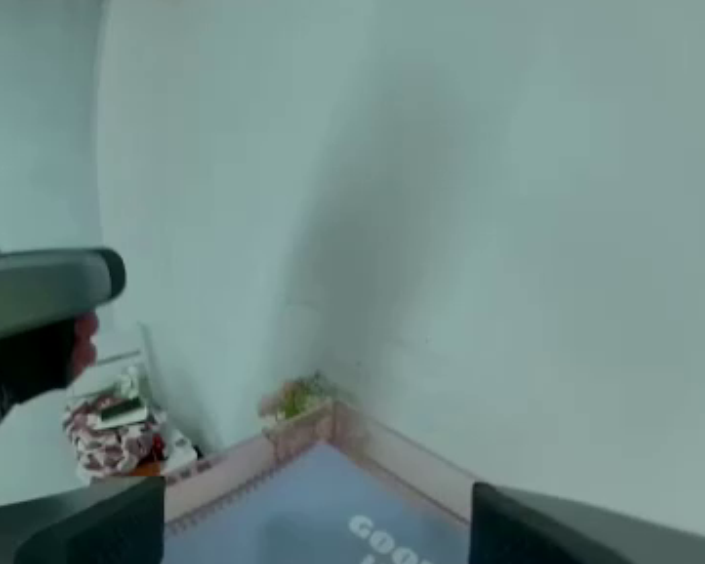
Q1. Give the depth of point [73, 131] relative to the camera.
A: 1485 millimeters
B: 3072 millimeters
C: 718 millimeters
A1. C

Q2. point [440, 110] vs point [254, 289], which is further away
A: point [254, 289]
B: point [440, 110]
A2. A

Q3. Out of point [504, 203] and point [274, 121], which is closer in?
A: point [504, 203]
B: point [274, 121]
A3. A

